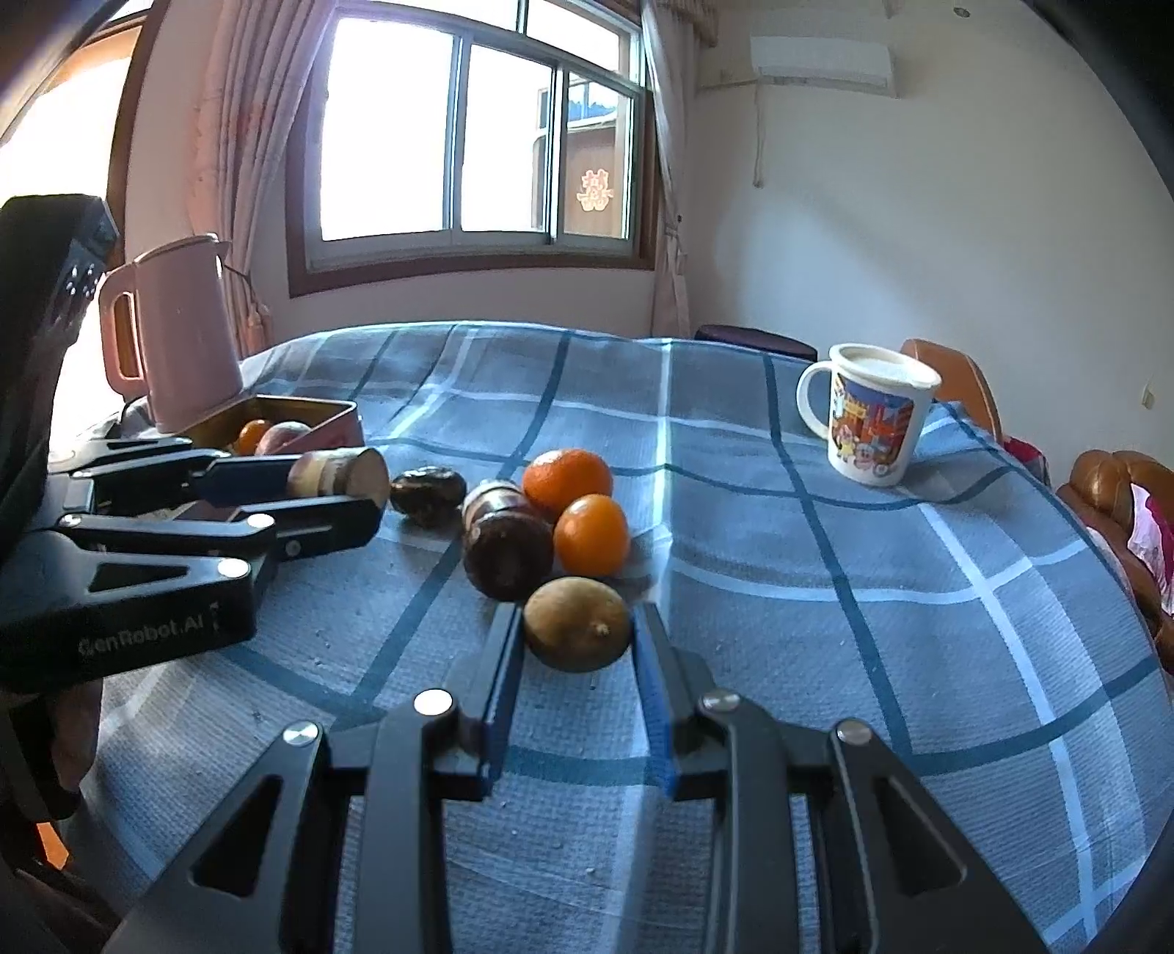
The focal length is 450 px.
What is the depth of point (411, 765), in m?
0.060
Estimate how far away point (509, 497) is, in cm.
21.0
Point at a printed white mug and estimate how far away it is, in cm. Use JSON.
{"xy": [882, 392], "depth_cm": 26.2}
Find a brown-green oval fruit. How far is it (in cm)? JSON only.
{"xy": [577, 621], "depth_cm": 10.9}
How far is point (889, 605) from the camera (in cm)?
18.8
